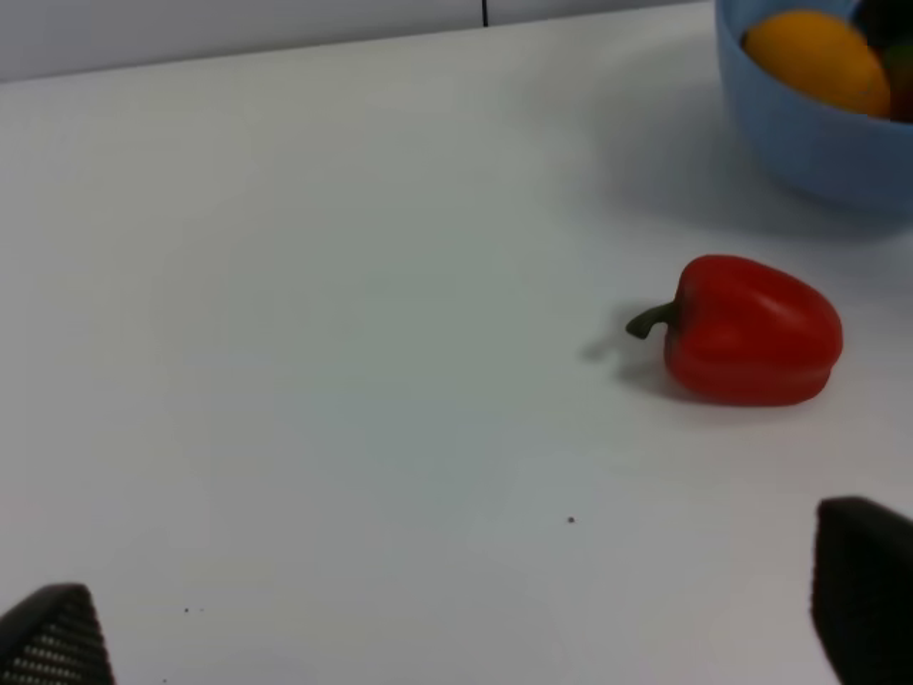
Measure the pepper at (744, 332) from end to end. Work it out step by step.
True span: about 9.0 cm
Edge pixels: (684, 272), (809, 397)
Span in the image = sqrt((809 - 684)^2 + (397 - 272)^2) = 177 px
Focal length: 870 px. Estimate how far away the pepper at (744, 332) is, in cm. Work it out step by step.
Distance = focal length * true span / span in the image = 870 * 9.0 / 177 = 44.2 cm
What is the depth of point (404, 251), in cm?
54.3
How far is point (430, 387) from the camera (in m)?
0.472
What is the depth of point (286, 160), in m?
0.608
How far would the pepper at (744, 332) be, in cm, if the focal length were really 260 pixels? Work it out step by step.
Distance = focal length * true span / span in the image = 260 * 9.0 / 177 = 13.2 cm
